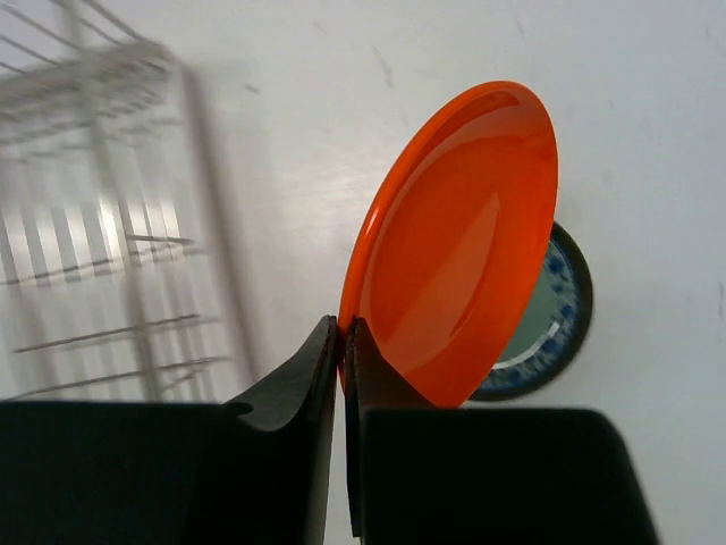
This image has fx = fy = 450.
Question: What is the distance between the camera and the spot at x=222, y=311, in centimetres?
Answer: 36.6 cm

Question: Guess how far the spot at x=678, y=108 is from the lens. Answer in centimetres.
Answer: 32.2 cm

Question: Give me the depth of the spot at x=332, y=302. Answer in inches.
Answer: 14.1 in

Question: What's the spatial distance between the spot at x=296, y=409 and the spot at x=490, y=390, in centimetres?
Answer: 29.5 cm

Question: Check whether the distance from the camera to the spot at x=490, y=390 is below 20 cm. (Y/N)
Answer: N

